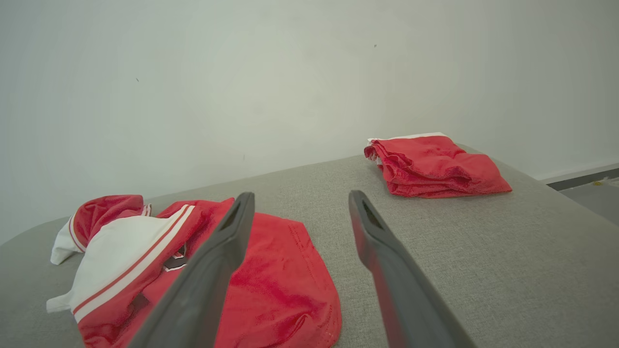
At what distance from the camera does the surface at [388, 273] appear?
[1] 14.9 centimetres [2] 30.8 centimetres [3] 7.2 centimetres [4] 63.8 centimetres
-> 3
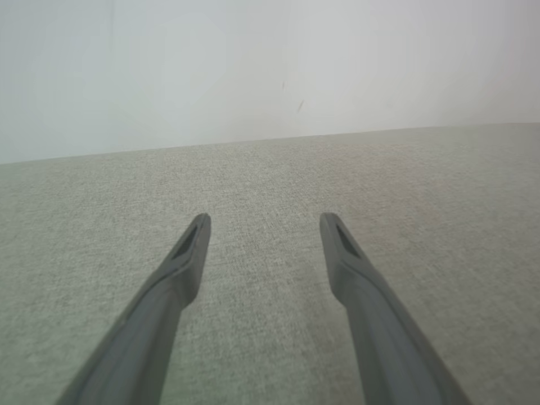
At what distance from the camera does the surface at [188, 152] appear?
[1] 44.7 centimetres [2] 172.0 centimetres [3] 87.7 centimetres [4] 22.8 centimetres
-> 4
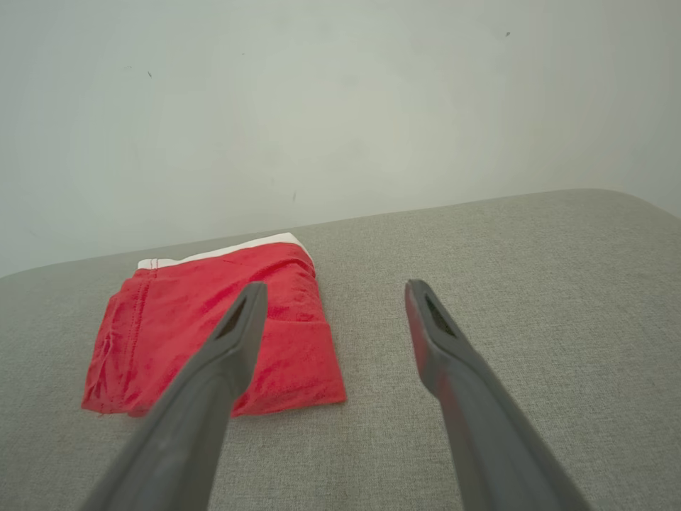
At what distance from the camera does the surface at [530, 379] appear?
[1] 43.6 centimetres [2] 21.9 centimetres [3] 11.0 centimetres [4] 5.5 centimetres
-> 2
